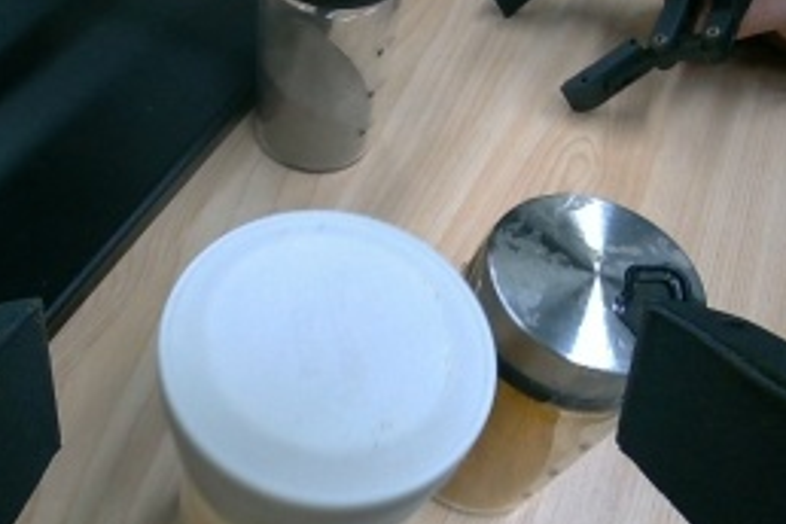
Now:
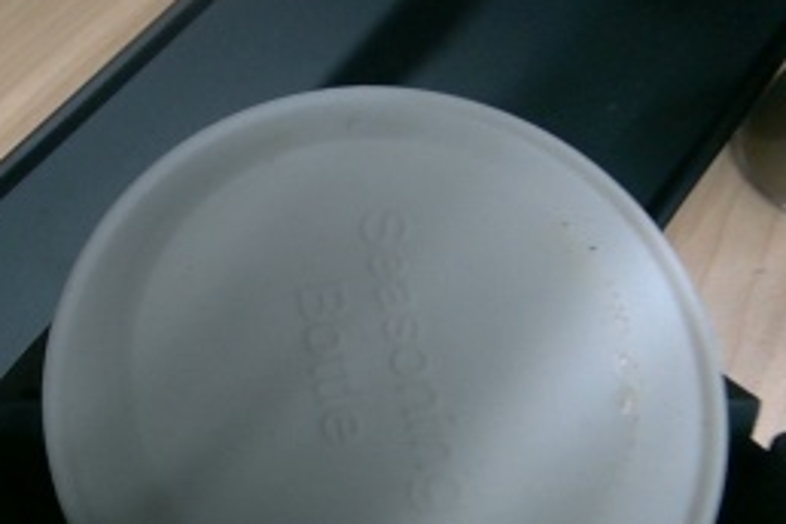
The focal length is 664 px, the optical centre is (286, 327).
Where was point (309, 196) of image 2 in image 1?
out of view
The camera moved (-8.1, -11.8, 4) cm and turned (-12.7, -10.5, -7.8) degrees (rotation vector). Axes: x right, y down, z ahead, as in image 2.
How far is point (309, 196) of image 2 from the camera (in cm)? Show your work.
Same point in image 1: out of view, so can't triangulate
Estimated depth ≈ 8.4 cm
